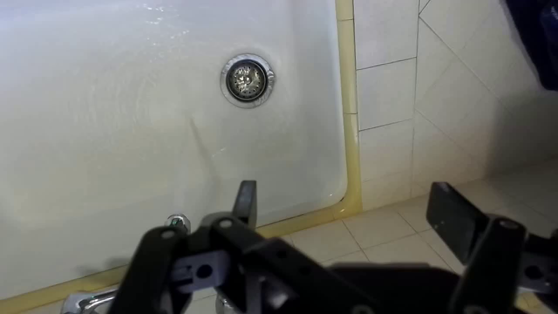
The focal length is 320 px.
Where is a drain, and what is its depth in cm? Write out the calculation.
Pixel: (246, 73)
Opposite edges: (220, 80), (274, 80)
Size in the image = 274 − 220 = 54 px
Physical size ≈ 11.2 cm
Depth = focal length × physical size / size in the image = 320 × 11.2 / 54 = 66.4 cm
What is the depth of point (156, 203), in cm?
70.1
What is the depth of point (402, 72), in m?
0.553
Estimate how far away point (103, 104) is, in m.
0.617
